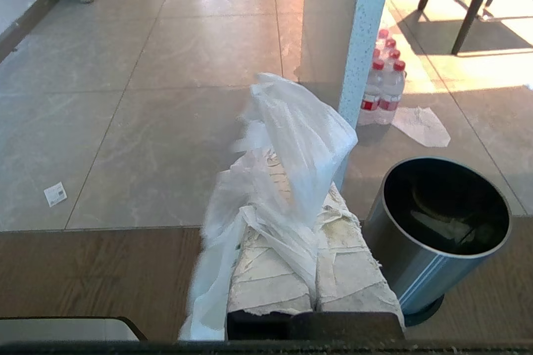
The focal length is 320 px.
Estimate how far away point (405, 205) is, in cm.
63.5
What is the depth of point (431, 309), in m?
0.679
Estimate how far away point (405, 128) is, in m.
1.053
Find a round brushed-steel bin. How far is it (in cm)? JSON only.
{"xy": [437, 223], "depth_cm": 62.6}
